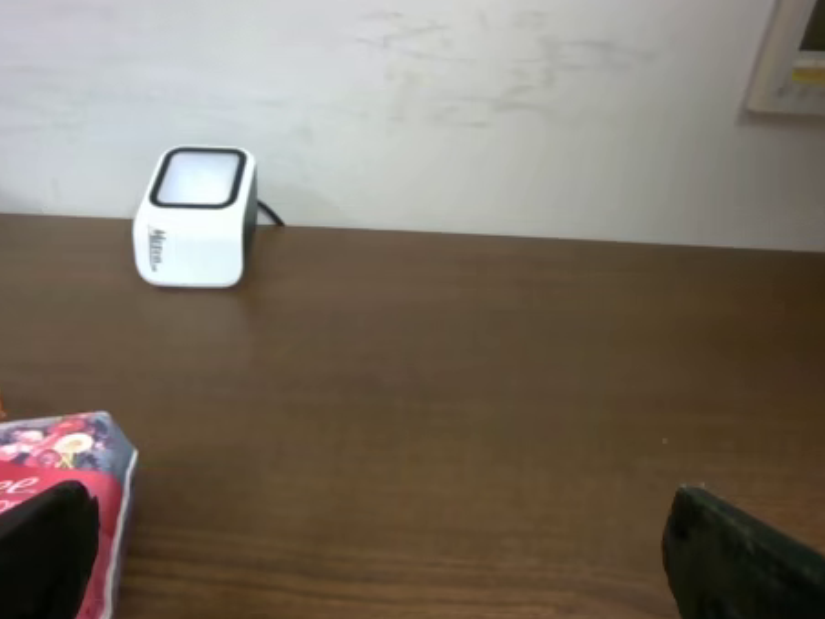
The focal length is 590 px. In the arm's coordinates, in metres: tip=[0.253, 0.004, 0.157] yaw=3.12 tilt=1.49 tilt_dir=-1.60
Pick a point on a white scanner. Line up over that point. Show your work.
White scanner: pixel (194, 223)
Going straight down, the gripper lands: below the image
Offset right in the image: about -0.147 m
Offset up in the image: about 0.383 m
Image right, in the arm's axes = (cos(yaw), sin(yaw)) = (cos(3.12), sin(3.12)) = (-1.000, 0.022)
Image up, in the arm's axes = (-sin(yaw), cos(yaw)) = (-0.022, -1.000)
Move = offset right * image right + offset up * image up = -0.147 * (-1.000, 0.022) + 0.383 * (-0.022, -1.000) = (0.139, -0.386) m
New position = tip + move = (0.253, 0.004) + (0.139, -0.386) = (0.392, -0.382) m
Distance to move = sqrt(0.139^2 + (-0.386)^2) = 0.410 m
Already lined up (within 0.02 m)? 0.410 >= 0.02, so no
